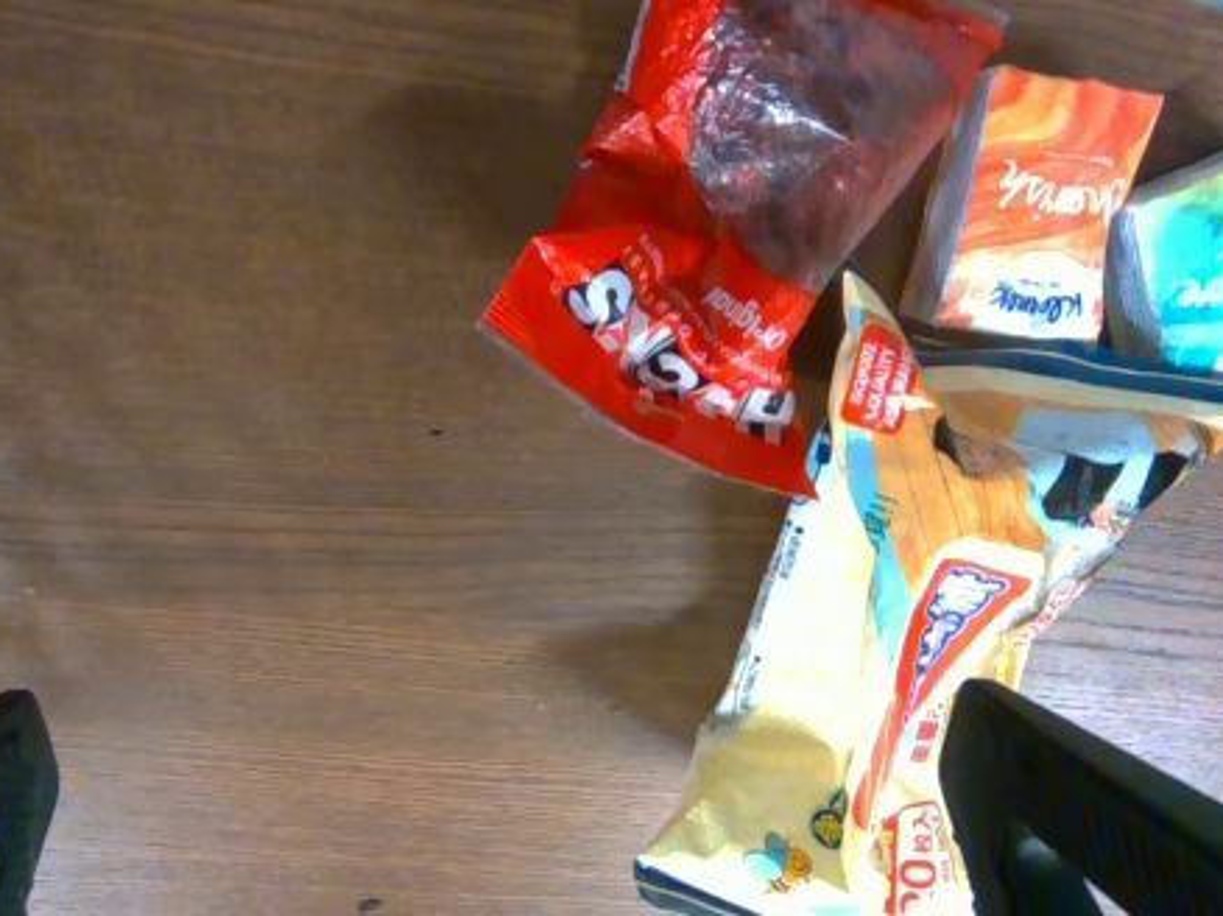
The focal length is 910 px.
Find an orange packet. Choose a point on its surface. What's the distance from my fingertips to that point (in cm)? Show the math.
Where the fingertips would meet: pixel (496, 737), depth: about 9.5 cm
Orange packet: pixel (1051, 132), depth: about 25.3 cm
Ahead = object depth - fingertip depth = 25.3 - 9.5 = 15.8 cm
Right of the fingertips: about 15.4 cm
Down from the fingertips: about -11.3 cm
Total distance = sqrt(ahead^2 + right^2 + down^2) = sqrt(15.8^2 + 15.4^2 + (-11.3)^2) = 24.8 cm
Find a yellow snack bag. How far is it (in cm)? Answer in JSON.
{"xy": [1001, 442], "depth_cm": 24.1}
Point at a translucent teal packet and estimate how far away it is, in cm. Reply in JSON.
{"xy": [1218, 303], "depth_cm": 26.7}
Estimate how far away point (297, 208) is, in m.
0.281
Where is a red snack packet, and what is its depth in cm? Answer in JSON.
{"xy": [802, 65], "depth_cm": 24.1}
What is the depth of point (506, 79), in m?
0.276
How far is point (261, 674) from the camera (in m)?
0.310
